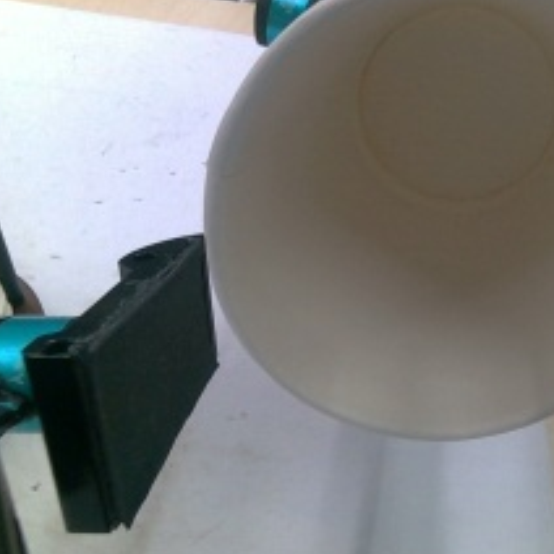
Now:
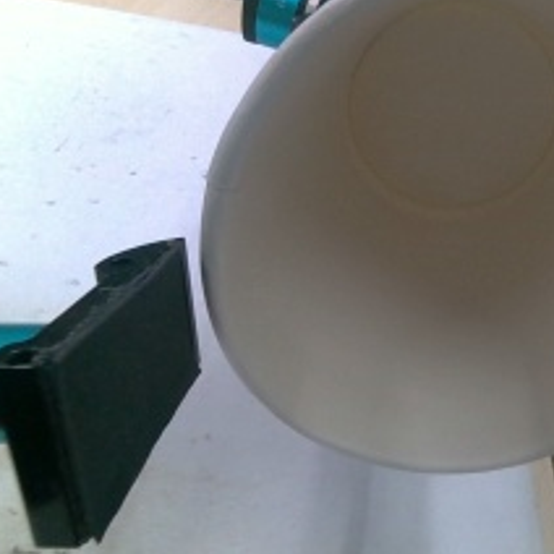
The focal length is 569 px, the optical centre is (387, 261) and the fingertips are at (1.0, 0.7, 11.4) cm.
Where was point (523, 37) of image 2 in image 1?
[527, 35]
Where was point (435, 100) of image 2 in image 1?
[447, 96]
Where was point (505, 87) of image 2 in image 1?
[512, 82]
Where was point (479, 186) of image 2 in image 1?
[490, 175]
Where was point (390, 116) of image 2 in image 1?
[406, 111]
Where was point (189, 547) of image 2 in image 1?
[228, 512]
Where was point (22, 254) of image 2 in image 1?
[74, 249]
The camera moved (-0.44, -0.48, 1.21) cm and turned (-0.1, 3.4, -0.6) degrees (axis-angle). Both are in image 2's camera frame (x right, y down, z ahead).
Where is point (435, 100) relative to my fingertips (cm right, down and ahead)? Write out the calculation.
Same point in image 1: (447, 96)
Lens distortion: small
Without the rotation = (447, 96) rotated by (0.1, -3.4, 0.6) degrees = (415, 96)
Disparity in x = 415 - 435 = -20 px
Pixels from centre = 415 - 387 = 28 px
Depth = (focal length * move right - pixels from centre * move ahead) / disparity = (569 * (-0.44) - 28 * 1.21) / (-20) = (-250.36 - 33.88) / (-20) = -284.24 / (-20) = 14.2 cm
Right of the camera = (x - centre x) * depth / focal length = (435 - 387) * 14.2 / 569 = 1.2 cm
Down from the camera = (y - centre y) * depth / focal length = (100 - 261) * 14.2 / 569 = -4.0 cm
Offset = (right, down, depth) - fingertips = (1.2, -4.0, 14.2) - (1.0, 0.7, 11.4) = (0.2, -4.7, 2.8) cm
Is that point where the fingertips would close? no
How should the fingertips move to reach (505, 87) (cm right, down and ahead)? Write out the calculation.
Same point in image 1: (512, 82)
Lens distortion: small
Without the rotation = (512, 82) rotated by (0.1, -3.4, 0.6) degrees = (479, 84)
Disparity in x = 479 - 505 = -26 px
Pixels from centre = 479 - 387 = 92 px
Depth = (focal length * move right - pixels from centre * move ahead) / disparity = (569 * (-0.44) - 92 * 1.21) / (-26) = (-250.36 - 111.32) / (-26) = -361.68 / (-26) = 13.9 cm
Right of the camera = (x - centre x) * depth / focal length = (505 - 387) * 13.9 / 569 = 2.9 cm
Down from the camera = (y - centre y) * depth / focal length = (87 - 261) * 13.9 / 569 = -4.3 cm
Offset = (right, down, depth) - fingertips = (2.9, -4.3, 13.9) - (1.0, 0.7, 11.4) = (1.9, -5.0, 2.5) cm
Is that point where the fingertips would close? no
